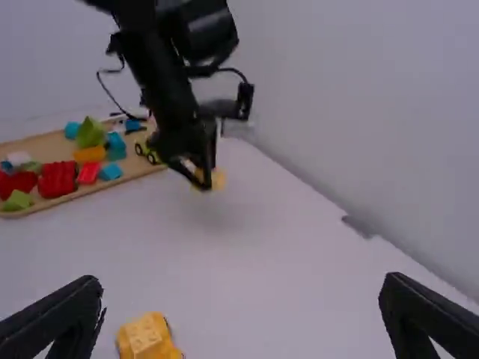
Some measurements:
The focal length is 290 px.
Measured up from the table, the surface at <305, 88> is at 0.184 m.
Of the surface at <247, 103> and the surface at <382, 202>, the surface at <382, 202> is lower.
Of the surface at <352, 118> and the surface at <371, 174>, the surface at <371, 174> is lower.
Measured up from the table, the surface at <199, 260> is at 0.000 m.
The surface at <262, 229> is 0.000 m above the table.
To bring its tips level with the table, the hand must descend 0.298 m.
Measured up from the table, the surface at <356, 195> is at 0.030 m.
